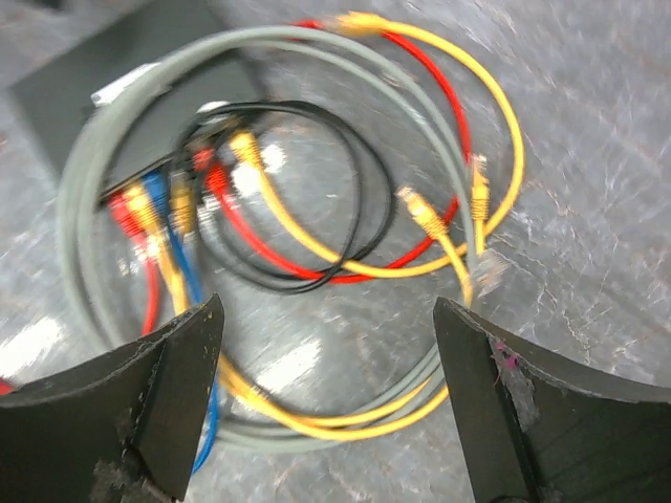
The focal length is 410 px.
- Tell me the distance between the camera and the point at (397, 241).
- 30.3 cm
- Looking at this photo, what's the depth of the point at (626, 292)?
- 29.5 cm
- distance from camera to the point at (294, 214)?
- 30.7 cm
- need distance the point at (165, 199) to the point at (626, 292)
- 33.8 cm
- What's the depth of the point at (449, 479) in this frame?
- 30.8 cm
